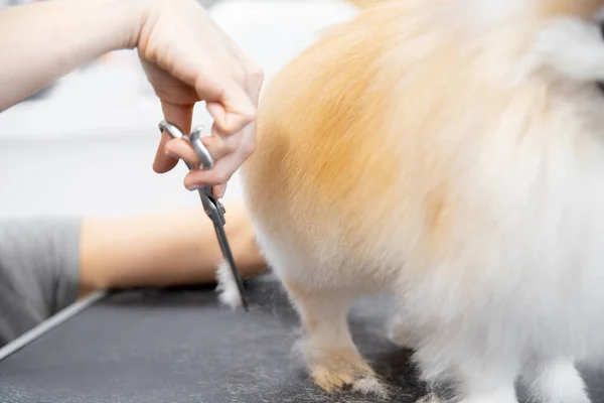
Please tell me the depth of the metal scissors at (207,194) as seen from the camera. No need to be exact. Answer: 83 centimeters
What's your best estimate of how long the metal scissors at (207,194) is? No need to be exact. Answer: 17 centimeters
